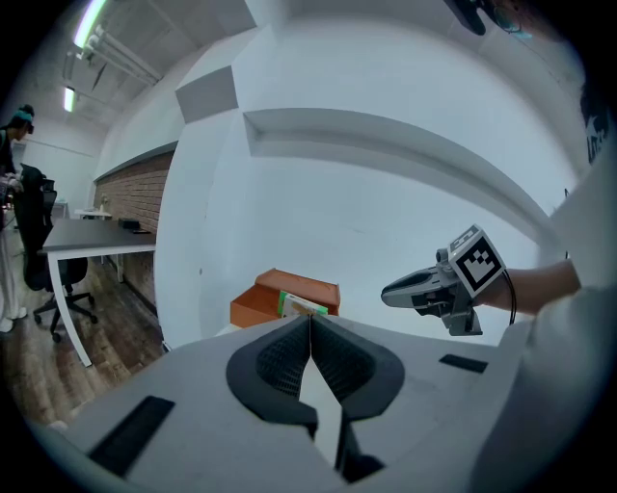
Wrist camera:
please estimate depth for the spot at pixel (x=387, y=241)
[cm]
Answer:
I'd say 61.6 centimetres.
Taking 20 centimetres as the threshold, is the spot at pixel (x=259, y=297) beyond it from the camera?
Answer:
Yes.
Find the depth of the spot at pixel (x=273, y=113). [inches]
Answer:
The depth is 20.8 inches.
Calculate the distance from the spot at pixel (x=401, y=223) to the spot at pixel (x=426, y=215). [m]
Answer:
roughly 0.147 metres
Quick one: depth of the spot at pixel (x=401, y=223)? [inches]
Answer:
Roughly 23.8 inches.
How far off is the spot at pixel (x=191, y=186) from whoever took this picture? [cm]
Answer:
The depth is 49.5 centimetres.
